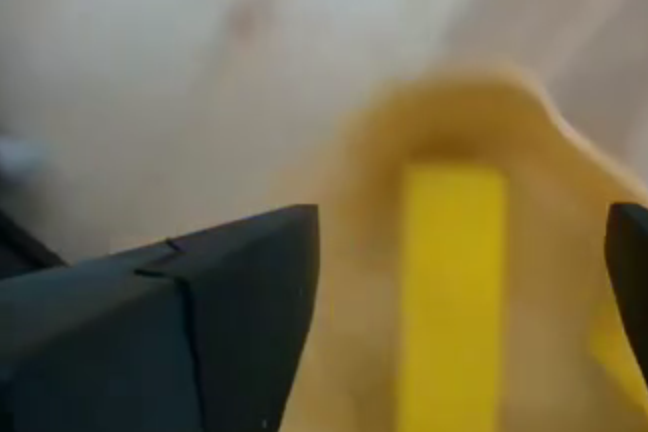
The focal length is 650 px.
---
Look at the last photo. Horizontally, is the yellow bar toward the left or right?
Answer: right
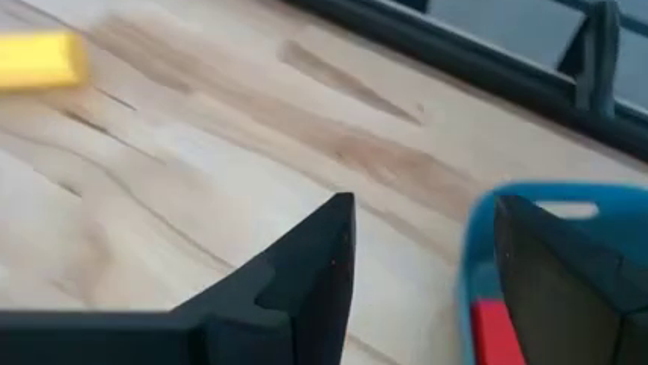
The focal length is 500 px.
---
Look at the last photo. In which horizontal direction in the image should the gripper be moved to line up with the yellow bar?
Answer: left
